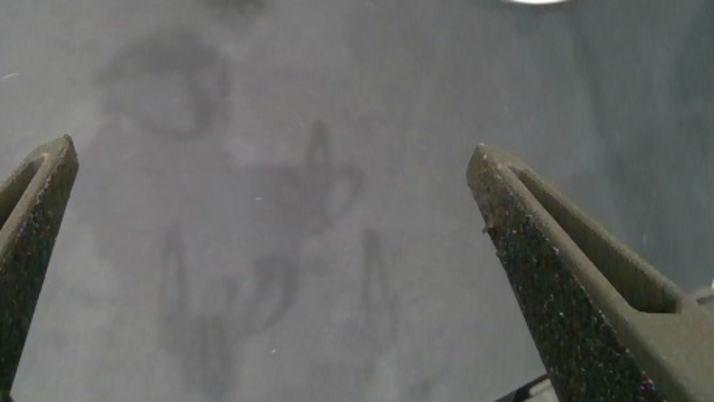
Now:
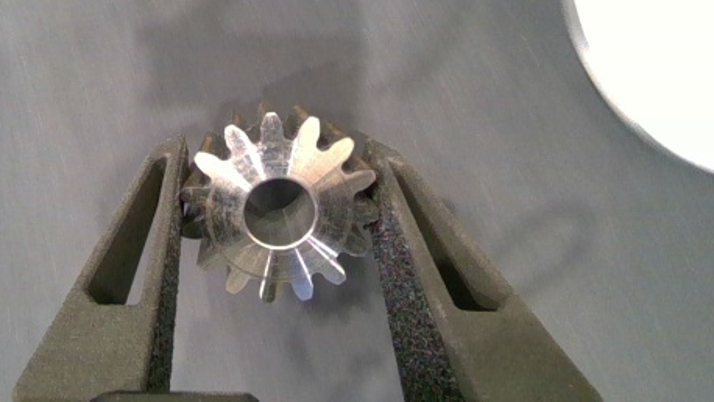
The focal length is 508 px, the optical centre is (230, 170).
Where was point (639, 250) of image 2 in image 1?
[456, 48]
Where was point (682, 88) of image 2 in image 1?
out of view
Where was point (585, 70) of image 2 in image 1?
out of view
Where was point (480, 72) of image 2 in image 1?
out of view
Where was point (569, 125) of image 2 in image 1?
out of view
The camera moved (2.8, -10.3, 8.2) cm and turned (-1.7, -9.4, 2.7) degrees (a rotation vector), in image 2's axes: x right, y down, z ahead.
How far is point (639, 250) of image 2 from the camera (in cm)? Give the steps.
In image 1: (456, 48)
Lens distortion: small
With the camera's turn undone = (456, 48) rotated by (1.7, 9.4, -2.7) degrees = (560, 6)
Disparity in y = 6 - 250 = -244 px
Pixels from centre = 6 - 170 = -164 px
Depth = (focal length * move down - pixels from centre * move ahead) / disparity = (508 * (-10.3) - (-164) * 8.2) / (-244) = (-5232.4 - (-1344.8)) / (-244) = -3887.6 / (-244) = 15.9 cm
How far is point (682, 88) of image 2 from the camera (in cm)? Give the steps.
In image 1: out of view, so can't triangulate
Depth by eye ≈ 14.0 cm
